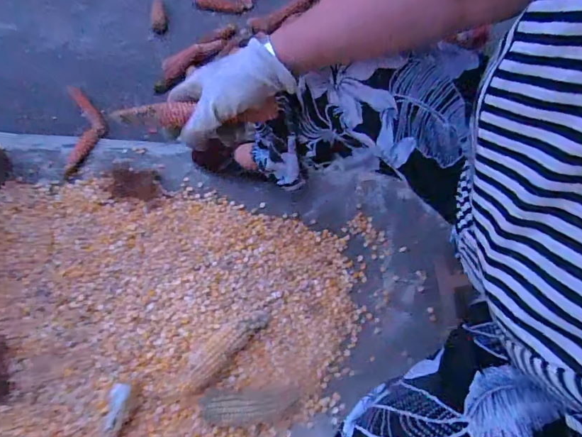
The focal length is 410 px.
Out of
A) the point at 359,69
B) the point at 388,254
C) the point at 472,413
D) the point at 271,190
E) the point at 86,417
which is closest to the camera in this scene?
the point at 472,413

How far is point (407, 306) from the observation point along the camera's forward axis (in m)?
0.733

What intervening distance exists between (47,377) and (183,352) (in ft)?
0.765

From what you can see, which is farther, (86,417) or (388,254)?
(388,254)

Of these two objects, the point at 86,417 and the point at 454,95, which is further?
the point at 86,417

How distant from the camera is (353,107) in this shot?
1.552ft

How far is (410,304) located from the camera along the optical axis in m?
0.734

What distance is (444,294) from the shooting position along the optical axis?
73.3 cm

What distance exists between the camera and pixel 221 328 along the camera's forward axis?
0.676m

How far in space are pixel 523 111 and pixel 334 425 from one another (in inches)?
21.99

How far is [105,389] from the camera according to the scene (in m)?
0.659

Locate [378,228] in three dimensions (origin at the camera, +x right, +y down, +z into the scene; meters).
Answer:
(0.170, 0.020, 0.809)

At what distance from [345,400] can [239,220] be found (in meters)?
0.373

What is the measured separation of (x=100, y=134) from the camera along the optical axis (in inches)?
38.15

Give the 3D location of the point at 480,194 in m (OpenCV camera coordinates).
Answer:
(0.144, -0.018, 0.318)

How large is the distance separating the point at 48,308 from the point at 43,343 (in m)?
0.061

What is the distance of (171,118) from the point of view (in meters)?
0.455

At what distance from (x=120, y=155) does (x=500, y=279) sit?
82.8 cm

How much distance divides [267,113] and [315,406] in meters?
0.462

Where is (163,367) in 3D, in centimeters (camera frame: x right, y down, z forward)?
(-20.9, 24.3, 66.5)

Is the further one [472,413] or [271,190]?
[271,190]

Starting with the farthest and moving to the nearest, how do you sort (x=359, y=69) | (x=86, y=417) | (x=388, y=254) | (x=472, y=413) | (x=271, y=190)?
1. (x=271, y=190)
2. (x=388, y=254)
3. (x=86, y=417)
4. (x=359, y=69)
5. (x=472, y=413)

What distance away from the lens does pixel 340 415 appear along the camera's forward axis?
0.655 m
